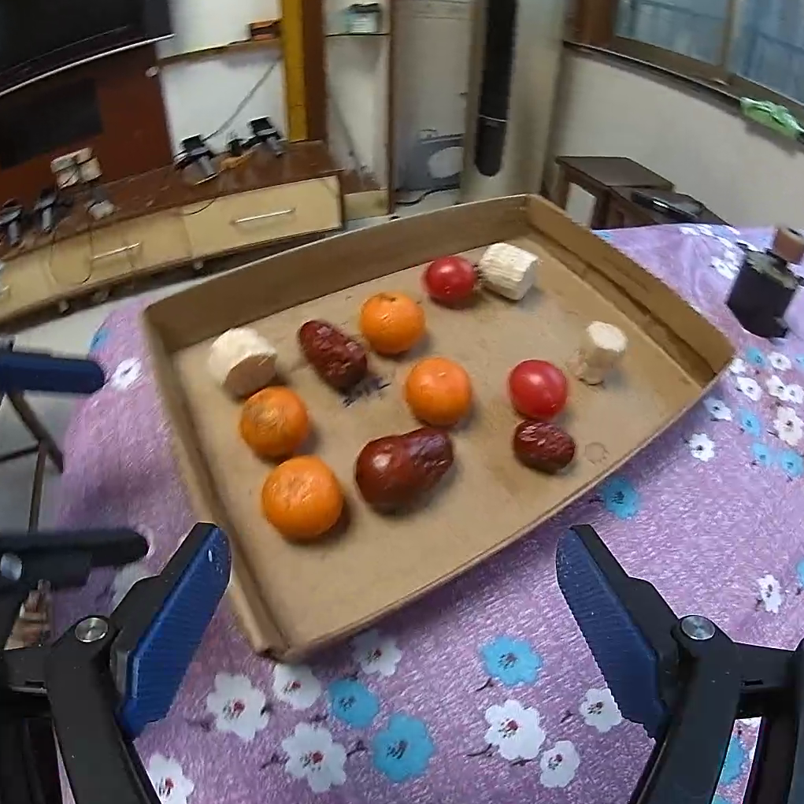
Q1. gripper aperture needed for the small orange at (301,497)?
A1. 32 mm.

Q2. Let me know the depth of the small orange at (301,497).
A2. 186 mm.

